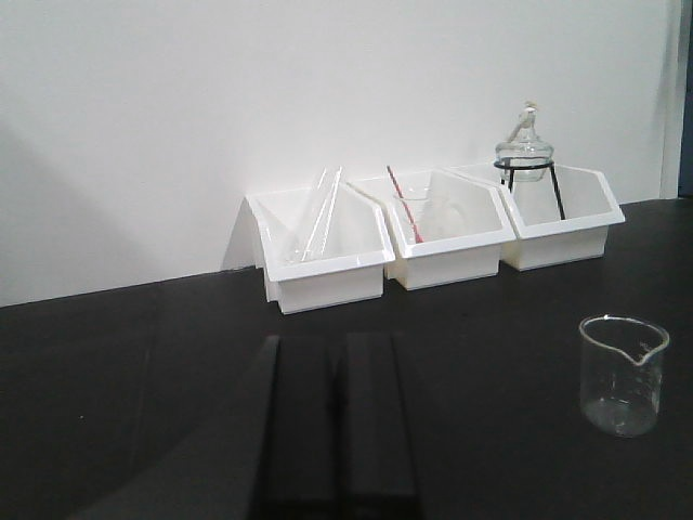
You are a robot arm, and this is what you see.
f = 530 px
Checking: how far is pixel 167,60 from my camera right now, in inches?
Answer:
I'd say 28.7 in.
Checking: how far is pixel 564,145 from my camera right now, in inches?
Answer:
I'd say 36.1 in.
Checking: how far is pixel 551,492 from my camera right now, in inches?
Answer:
I'd say 13.7 in.
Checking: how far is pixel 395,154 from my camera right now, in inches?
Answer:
I'd say 33.3 in.
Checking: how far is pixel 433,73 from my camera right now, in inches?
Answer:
I'd say 32.6 in.
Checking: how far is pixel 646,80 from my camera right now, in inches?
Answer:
I'd say 36.3 in.
